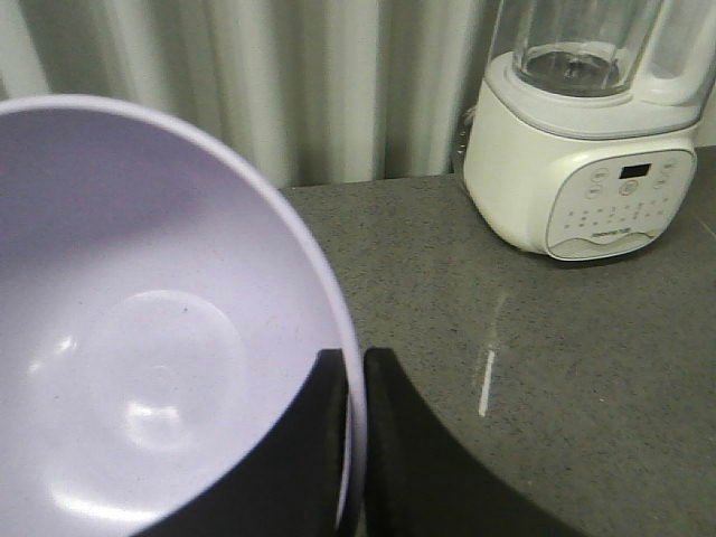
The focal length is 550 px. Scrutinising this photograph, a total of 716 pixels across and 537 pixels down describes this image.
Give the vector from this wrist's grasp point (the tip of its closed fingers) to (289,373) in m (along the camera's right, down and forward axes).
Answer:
(-0.020, 0.005, 0.039)

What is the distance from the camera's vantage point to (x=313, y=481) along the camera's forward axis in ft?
0.228

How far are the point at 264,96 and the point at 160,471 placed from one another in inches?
22.18

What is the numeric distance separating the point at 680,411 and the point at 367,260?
33.7cm

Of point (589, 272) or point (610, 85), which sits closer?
point (610, 85)

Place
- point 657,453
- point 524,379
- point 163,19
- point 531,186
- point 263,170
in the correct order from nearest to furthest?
point 657,453 < point 524,379 < point 531,186 < point 163,19 < point 263,170

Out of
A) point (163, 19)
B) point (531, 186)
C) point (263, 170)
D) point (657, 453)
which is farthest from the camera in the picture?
point (263, 170)

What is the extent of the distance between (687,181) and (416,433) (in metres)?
0.592

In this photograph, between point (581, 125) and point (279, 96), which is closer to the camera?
point (581, 125)

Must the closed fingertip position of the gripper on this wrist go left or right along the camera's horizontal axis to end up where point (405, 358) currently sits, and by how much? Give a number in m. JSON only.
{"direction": "right", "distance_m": 0.046}

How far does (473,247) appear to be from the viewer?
0.654 metres

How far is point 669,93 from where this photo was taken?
0.539 m

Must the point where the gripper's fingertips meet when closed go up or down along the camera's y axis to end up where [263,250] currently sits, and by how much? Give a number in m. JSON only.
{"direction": "up", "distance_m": 0.030}

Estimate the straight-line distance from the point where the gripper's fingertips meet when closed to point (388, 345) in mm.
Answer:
433

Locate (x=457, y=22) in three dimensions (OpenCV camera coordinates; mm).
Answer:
(115, -267, 649)

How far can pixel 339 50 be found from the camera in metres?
0.665

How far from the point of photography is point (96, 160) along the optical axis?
0.144m

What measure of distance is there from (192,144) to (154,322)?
0.069 m

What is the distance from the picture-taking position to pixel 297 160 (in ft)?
2.466

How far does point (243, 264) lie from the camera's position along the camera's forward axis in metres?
0.162

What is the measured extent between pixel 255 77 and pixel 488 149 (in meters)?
0.281

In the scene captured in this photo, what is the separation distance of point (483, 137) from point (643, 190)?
17.3 cm

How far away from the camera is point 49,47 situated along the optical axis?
59.9 cm

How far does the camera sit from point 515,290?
1.975ft

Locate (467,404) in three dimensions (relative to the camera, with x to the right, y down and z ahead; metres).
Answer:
(0.097, 0.137, 0.496)

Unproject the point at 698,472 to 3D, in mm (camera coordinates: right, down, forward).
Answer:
(273, 177, 448)

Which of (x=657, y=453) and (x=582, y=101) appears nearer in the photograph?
(x=657, y=453)
